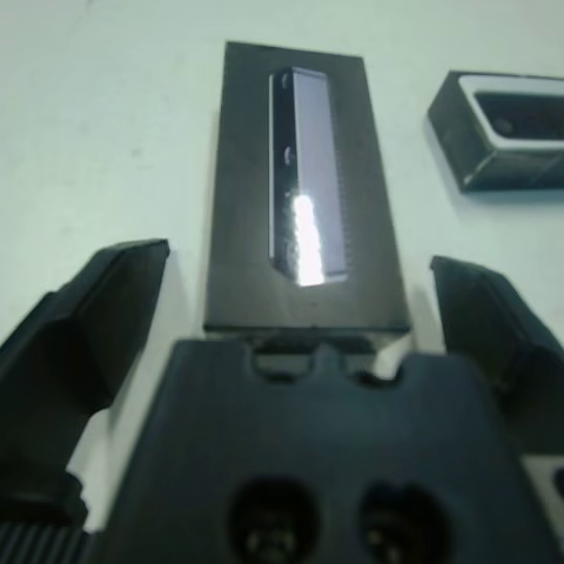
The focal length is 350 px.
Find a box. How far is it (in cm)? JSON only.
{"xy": [304, 269], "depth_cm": 10.3}
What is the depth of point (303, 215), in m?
0.108
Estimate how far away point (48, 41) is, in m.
0.156
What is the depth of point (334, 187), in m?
0.115
